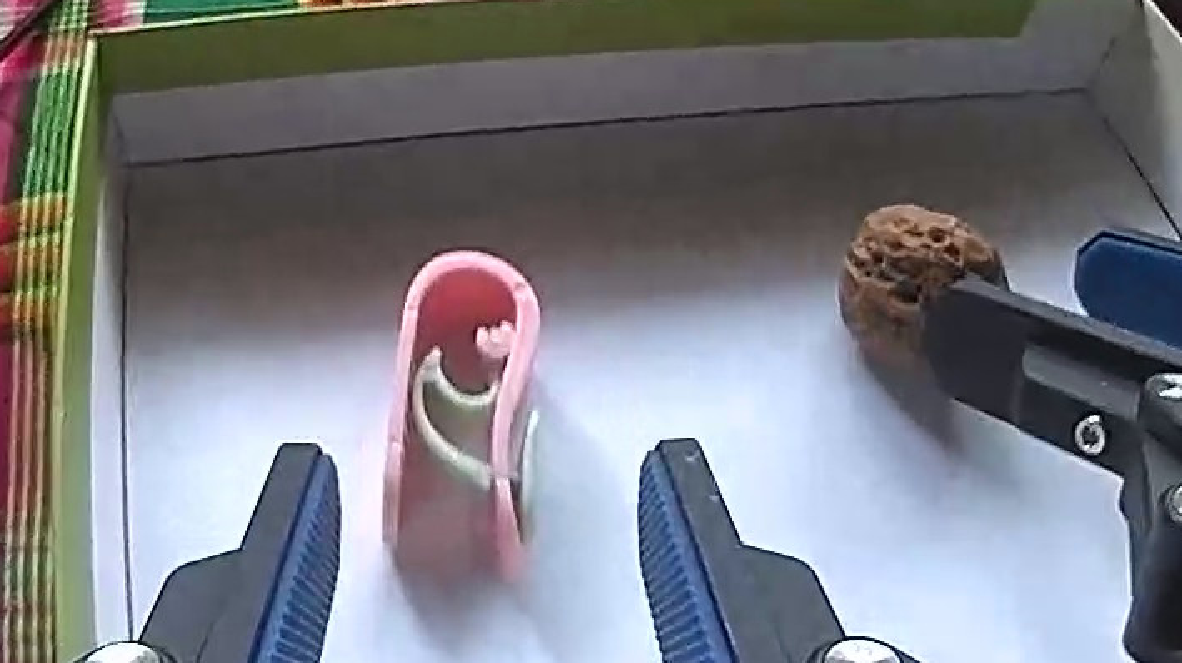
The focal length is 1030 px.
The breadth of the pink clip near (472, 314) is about 2.1 centimetres.
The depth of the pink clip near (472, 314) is 16.5 centimetres.
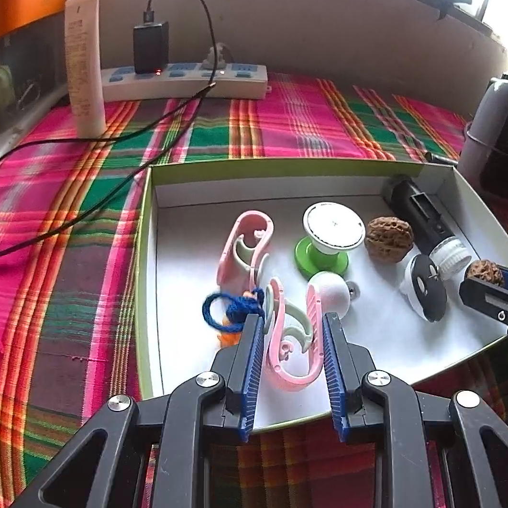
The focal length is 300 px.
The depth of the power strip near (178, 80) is 28.8 centimetres.
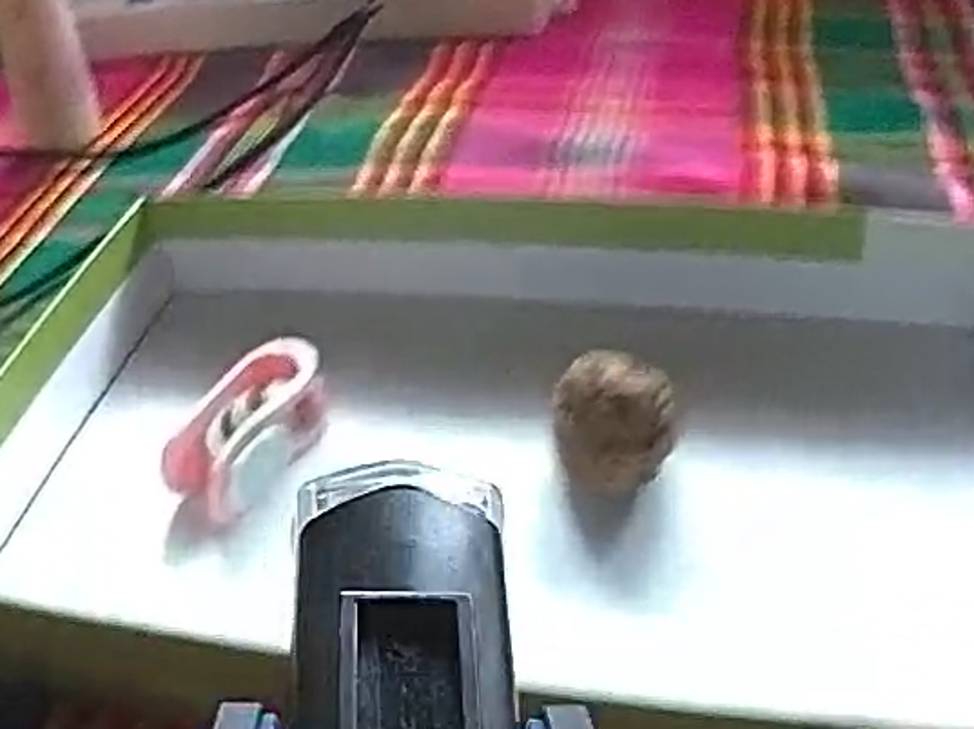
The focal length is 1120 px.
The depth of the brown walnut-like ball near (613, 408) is 23.5 centimetres.
